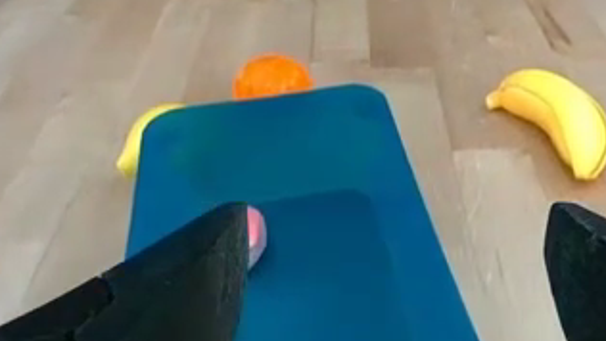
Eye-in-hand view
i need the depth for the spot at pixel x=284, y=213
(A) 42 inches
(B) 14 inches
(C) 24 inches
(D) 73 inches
(B) 14 inches
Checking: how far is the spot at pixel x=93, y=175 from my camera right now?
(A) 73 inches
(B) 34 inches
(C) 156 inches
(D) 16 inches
(D) 16 inches
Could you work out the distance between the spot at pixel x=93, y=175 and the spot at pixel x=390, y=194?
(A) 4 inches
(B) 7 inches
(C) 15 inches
(B) 7 inches
